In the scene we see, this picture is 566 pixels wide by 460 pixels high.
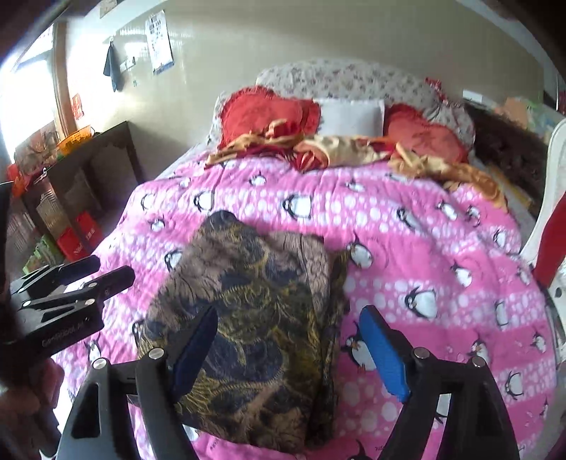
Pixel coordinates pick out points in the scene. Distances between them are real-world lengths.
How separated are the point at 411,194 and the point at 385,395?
0.346 metres

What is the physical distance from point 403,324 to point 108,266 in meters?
0.496

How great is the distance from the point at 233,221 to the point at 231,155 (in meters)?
0.237

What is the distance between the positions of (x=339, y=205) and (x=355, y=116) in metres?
0.611

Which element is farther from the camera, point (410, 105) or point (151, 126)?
point (151, 126)

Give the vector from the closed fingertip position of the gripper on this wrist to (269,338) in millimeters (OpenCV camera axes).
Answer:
(-16, 49, 68)

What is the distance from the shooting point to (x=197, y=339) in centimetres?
8.3

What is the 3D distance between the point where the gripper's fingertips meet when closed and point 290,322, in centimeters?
8.8

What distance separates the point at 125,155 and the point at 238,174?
5.556ft

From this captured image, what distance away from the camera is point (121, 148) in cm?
129.8

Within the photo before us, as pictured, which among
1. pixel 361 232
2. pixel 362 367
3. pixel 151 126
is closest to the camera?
pixel 362 367

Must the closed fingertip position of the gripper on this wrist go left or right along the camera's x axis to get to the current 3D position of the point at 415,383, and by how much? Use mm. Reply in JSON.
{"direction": "right", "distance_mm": 44}

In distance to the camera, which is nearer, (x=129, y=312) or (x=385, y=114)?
(x=129, y=312)

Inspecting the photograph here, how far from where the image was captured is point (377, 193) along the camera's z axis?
1.137ft

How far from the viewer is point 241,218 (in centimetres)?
38.0

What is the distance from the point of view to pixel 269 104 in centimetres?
74.2

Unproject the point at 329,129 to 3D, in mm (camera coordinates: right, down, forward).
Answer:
(167, -454, 724)

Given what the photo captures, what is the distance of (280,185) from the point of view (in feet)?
1.306

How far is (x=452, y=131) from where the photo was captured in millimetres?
654

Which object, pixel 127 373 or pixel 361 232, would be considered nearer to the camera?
pixel 127 373

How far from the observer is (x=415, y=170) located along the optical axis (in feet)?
1.333

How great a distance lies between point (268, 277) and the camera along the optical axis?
0.866ft

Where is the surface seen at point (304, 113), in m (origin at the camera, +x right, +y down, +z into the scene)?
(0.076, -0.519, 0.712)

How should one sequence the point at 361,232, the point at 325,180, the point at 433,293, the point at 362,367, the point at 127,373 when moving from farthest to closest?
1. the point at 325,180
2. the point at 361,232
3. the point at 433,293
4. the point at 362,367
5. the point at 127,373

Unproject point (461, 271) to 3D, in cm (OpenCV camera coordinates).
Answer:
(29.4, 3.5, 27.5)

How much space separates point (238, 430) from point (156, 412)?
150 mm

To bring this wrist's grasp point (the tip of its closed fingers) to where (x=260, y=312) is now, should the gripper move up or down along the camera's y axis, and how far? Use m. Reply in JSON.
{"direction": "down", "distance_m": 0.030}
